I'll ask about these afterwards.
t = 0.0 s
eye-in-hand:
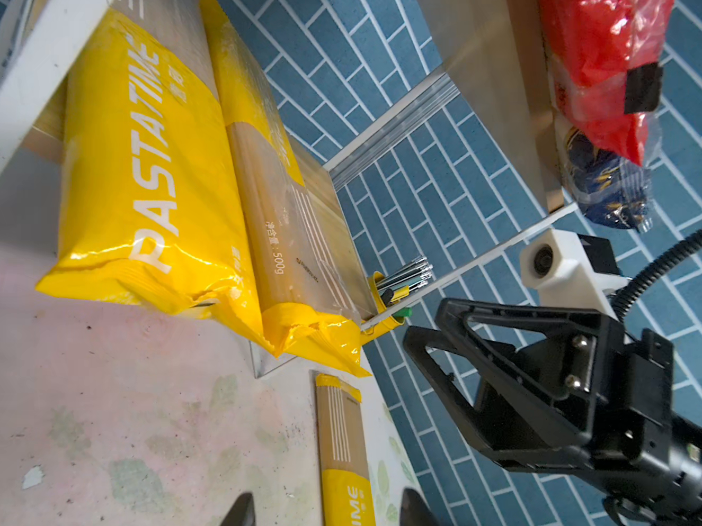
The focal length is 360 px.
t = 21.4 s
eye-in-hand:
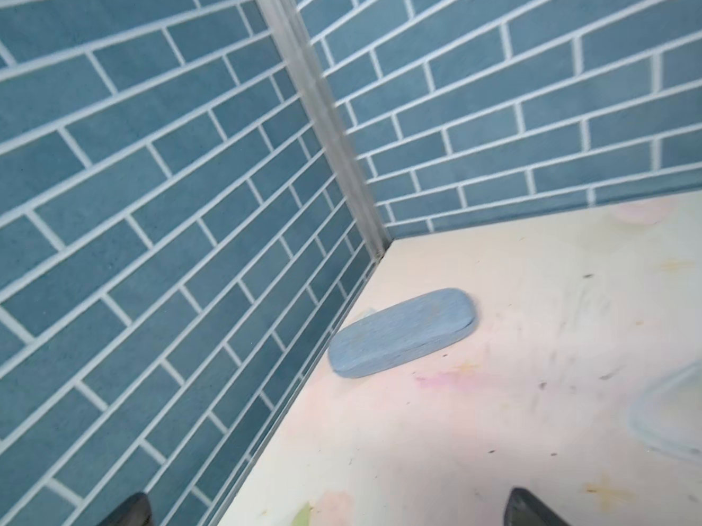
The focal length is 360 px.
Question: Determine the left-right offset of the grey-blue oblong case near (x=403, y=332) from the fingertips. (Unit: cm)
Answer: My estimate is 8.7 centimeters right.

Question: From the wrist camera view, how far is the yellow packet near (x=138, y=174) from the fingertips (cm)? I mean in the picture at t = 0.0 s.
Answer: That's about 12.1 centimeters.

